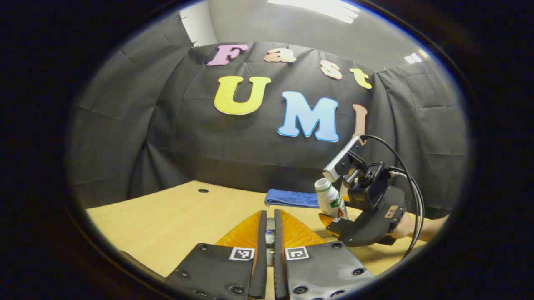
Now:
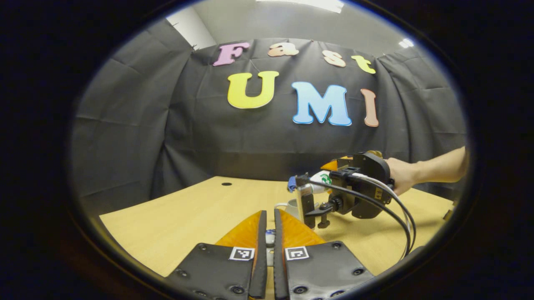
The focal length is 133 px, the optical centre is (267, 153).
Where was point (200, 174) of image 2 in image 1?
[178, 177]
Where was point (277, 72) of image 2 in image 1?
[269, 79]
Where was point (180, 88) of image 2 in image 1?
[170, 84]
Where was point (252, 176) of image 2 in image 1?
[229, 185]
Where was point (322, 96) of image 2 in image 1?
[312, 108]
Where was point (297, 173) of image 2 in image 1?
[276, 186]
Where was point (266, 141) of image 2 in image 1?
[247, 151]
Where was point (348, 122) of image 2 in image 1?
[335, 138]
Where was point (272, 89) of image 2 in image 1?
[261, 96]
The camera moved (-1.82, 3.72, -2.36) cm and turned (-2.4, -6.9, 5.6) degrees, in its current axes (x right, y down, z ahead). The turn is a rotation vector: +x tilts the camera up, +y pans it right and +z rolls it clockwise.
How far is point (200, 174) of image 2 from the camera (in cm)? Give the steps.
Same point in image 1: (178, 177)
Lens distortion: too large to triangulate
Estimated depth ~ 82.3 cm
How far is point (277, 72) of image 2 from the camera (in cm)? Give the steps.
Same point in image 1: (269, 79)
Lens distortion: too large to triangulate
Estimated depth ~ 76.0 cm
